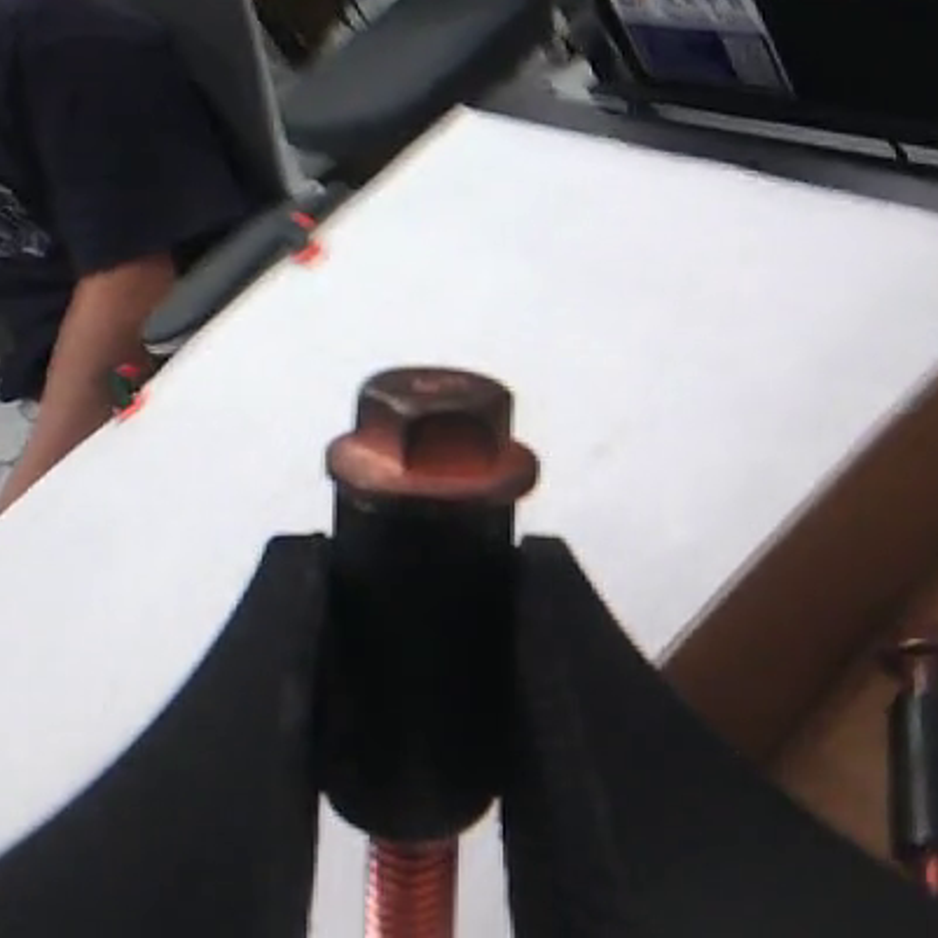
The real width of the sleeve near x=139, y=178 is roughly 14 cm.
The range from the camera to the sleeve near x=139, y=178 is 90 cm.
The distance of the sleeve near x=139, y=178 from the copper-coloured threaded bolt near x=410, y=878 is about 84 cm.
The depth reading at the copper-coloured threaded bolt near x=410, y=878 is 11 cm.
